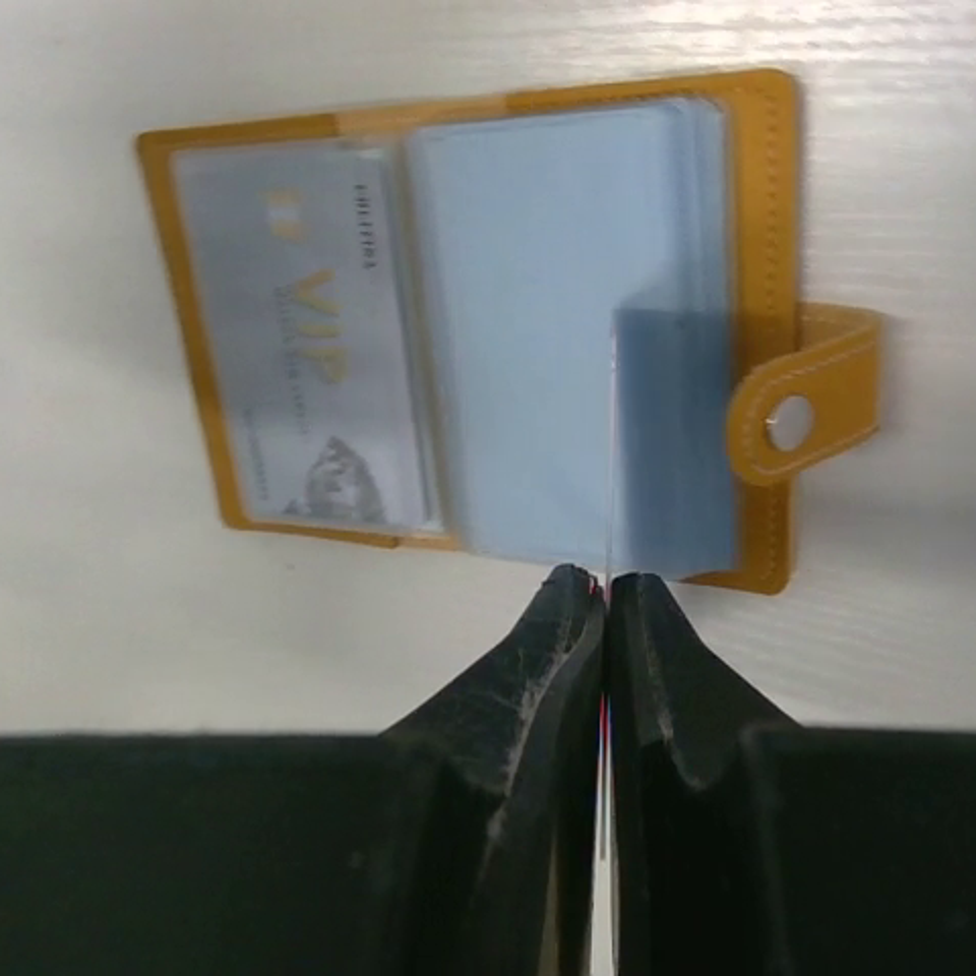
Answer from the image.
Input: How much is the width of the card holder at (594, 350)? [cm] Round it.
Output: 10
Input: From the camera, how far is the card holder at (594, 350)? [cm] Round it.
Output: 18
Input: How long is the silvery VIP card at (283, 204) from one end to the other? [cm] Round it.
Output: 9
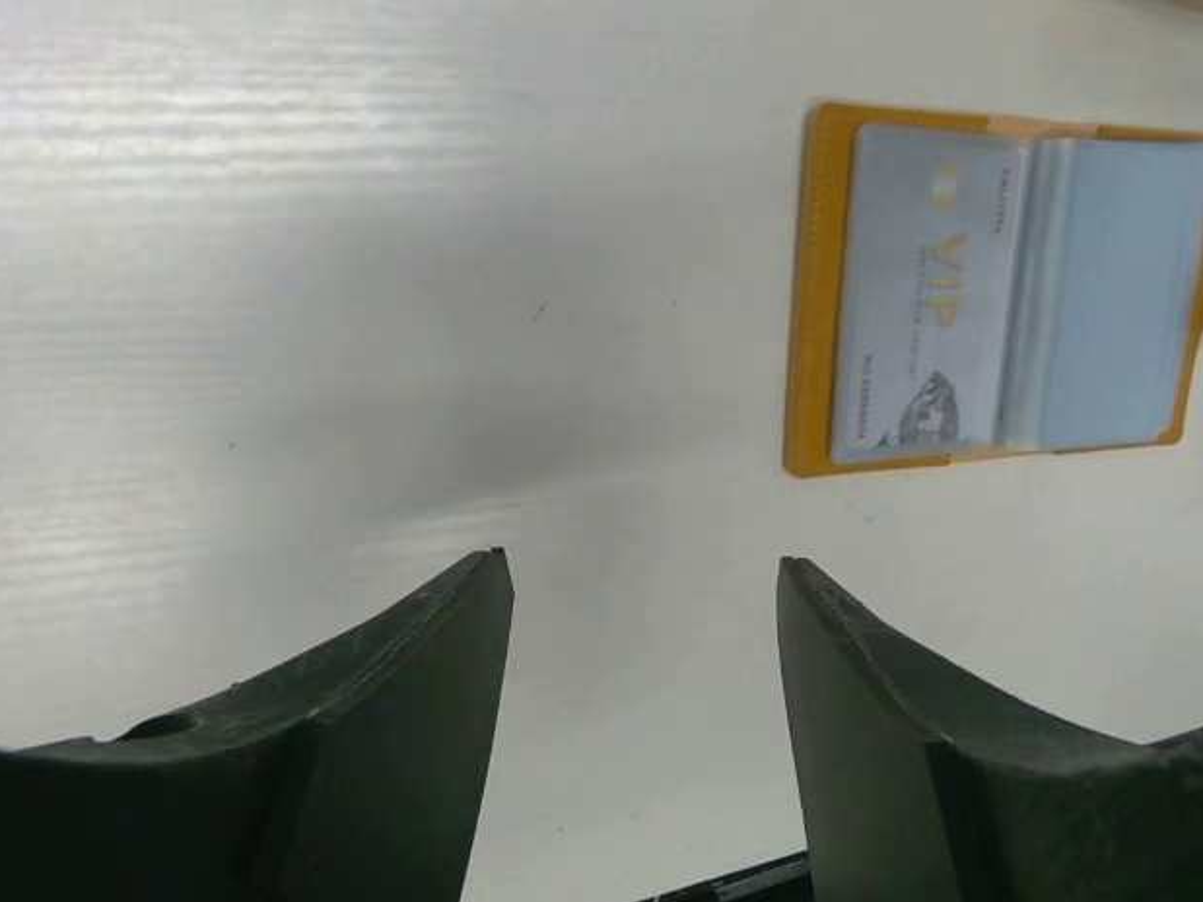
Input: From the camera, how far is the silver VIP card at (937, 183)? [cm] Round it.
Output: 24
Input: How long is the silver VIP card at (937, 183) from one end to the other? [cm] Round it.
Output: 9
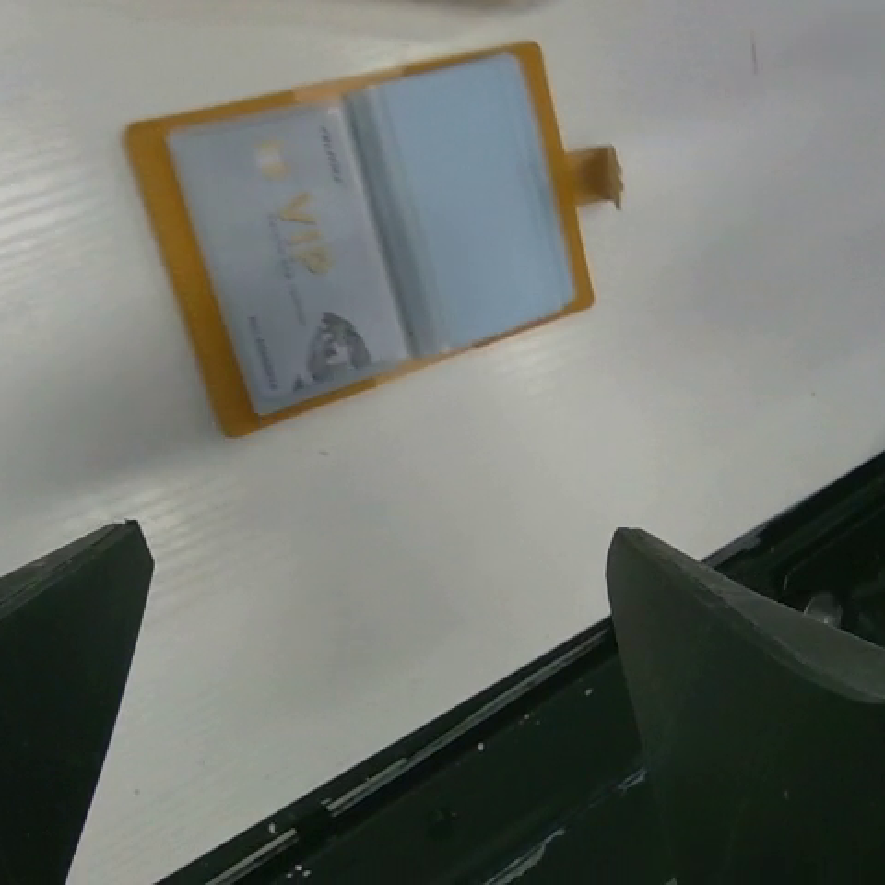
Input: From the camera, how far is the silver VIP card at (266, 166)? [cm] Round it.
Output: 26
